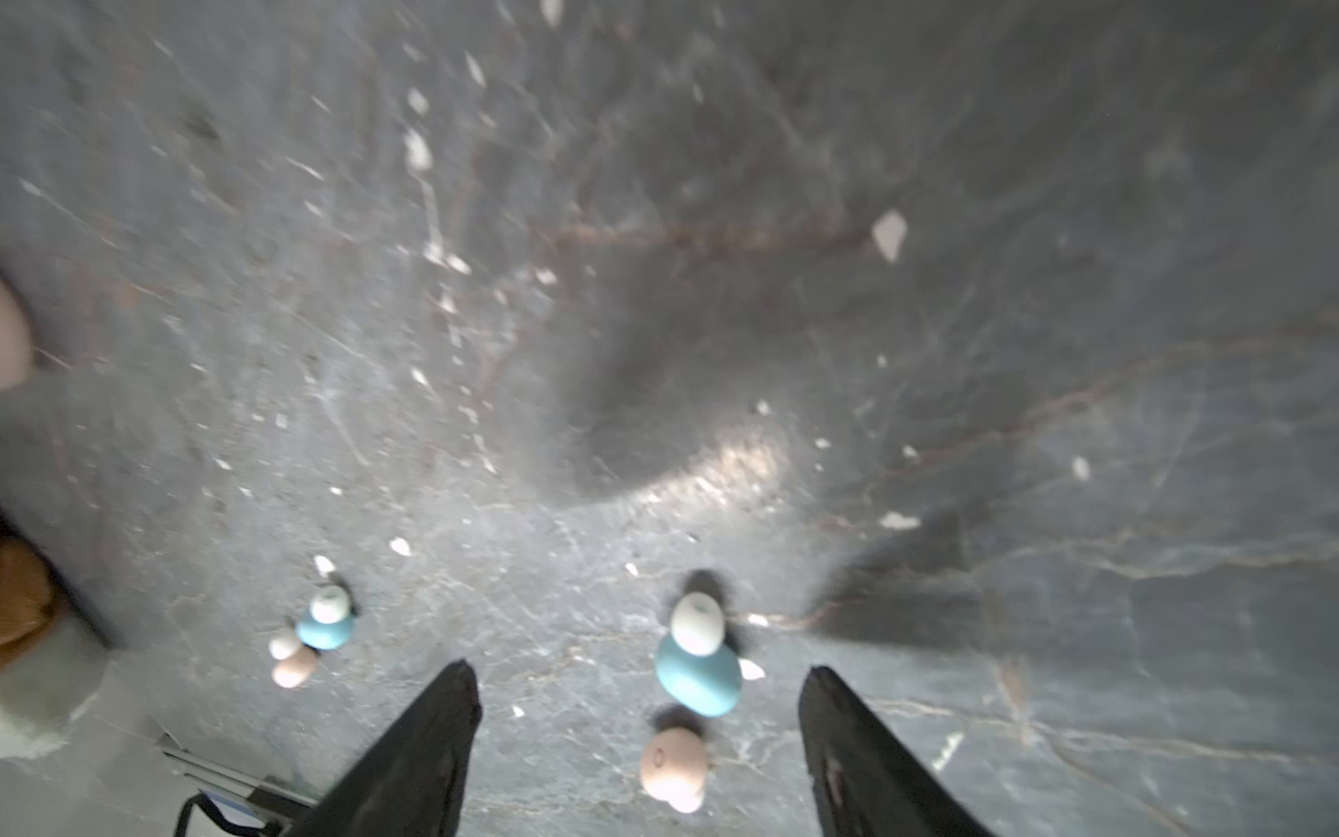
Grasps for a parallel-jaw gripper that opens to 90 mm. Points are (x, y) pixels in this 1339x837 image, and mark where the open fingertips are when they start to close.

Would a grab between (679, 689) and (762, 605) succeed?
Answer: Yes

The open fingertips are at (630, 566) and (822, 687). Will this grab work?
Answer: No

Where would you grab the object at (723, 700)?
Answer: [[613, 598], [805, 707]]

